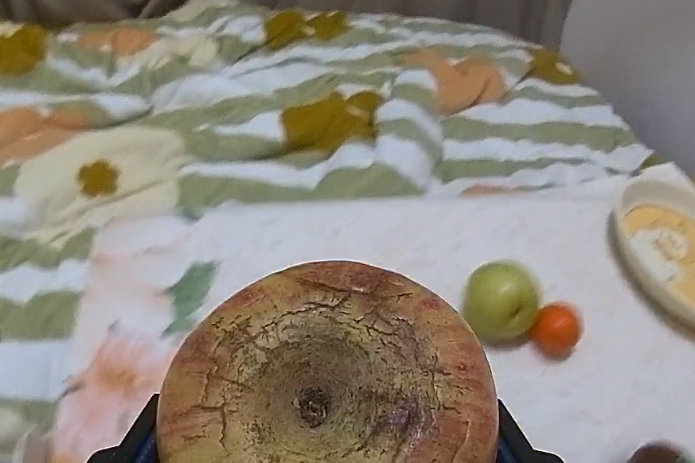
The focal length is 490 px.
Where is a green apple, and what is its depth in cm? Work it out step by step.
Position in the image: (501, 297)
Edges: (501, 260), (501, 342)
Span in pixels = 342 - 260 = 82 px
Actual span ≈ 5.5 cm
Distance from the camera = focal length * actual span / span in pixels = 490 * 5.5 / 82 = 32.9 cm
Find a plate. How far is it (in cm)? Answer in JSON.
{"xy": [679, 247], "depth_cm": 41.0}
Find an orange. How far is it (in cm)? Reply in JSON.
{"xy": [560, 325], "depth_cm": 31.2}
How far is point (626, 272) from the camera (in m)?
0.39
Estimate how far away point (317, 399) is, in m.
0.08
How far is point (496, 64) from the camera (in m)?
1.00
